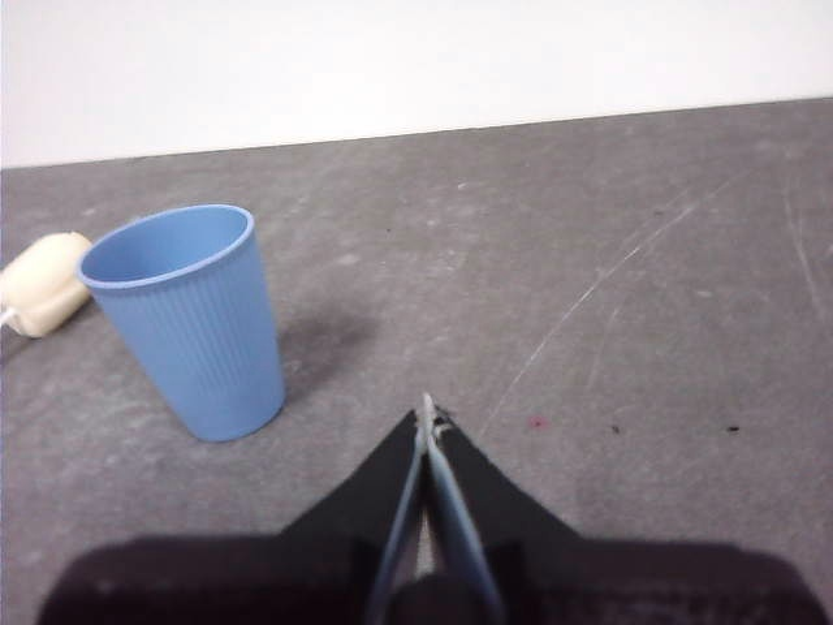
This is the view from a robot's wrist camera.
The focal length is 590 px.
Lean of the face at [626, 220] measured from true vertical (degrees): 90
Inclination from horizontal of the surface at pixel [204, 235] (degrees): 76
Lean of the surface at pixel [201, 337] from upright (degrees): 7
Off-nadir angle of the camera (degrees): 57
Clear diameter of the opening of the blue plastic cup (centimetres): 7.7
